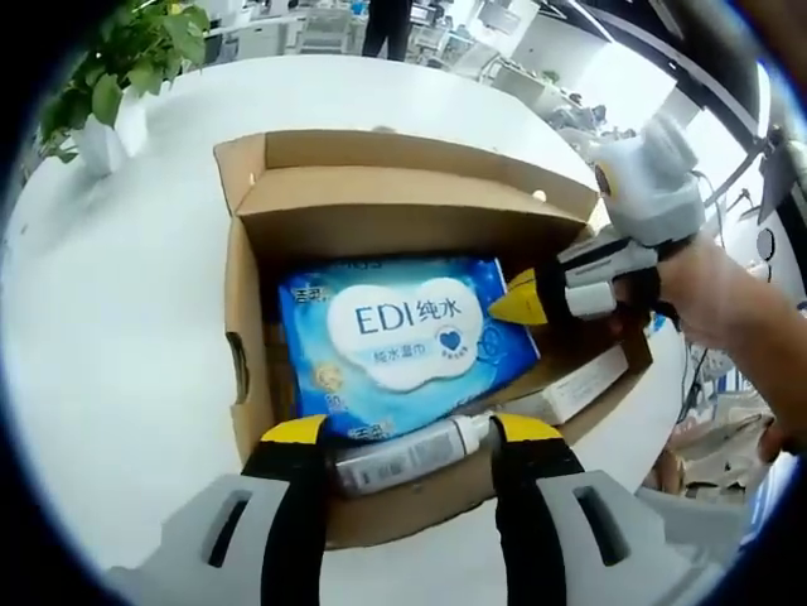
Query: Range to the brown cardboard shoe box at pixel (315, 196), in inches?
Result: 5.4 in
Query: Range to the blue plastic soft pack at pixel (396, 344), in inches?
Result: 6.3 in
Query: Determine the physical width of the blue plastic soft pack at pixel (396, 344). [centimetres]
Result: 11.0 cm
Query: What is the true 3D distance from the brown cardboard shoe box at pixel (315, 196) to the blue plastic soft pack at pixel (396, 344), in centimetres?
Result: 10.0 cm
